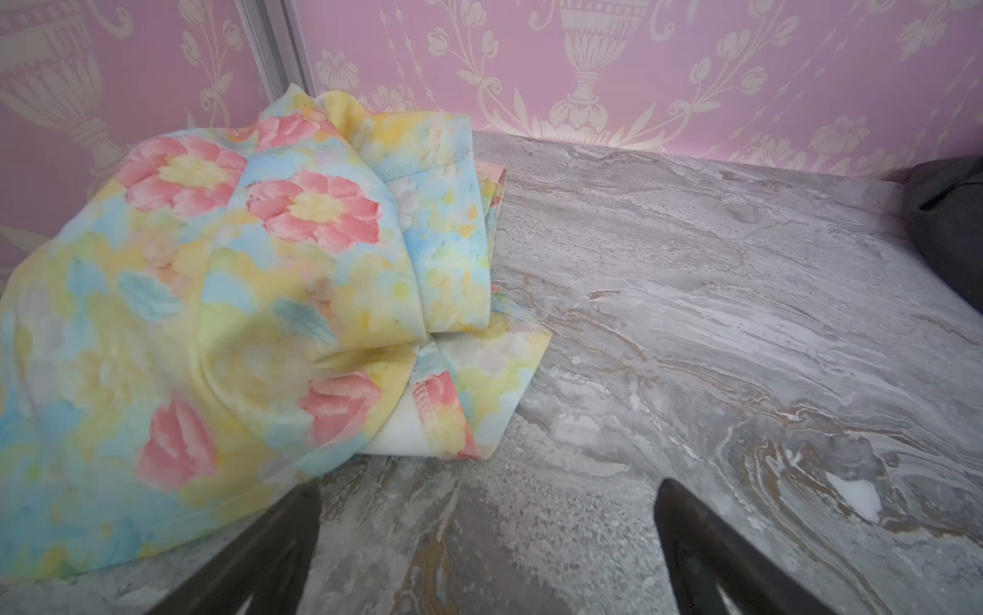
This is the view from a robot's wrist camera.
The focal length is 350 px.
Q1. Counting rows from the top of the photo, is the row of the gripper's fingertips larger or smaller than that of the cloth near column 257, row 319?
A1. Larger.

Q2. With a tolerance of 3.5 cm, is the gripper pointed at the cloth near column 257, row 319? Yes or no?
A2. No.

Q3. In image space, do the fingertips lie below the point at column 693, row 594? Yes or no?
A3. No.

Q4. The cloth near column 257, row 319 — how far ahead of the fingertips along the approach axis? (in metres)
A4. 0.037 m forward.

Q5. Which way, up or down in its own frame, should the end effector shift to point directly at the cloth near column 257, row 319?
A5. Up.

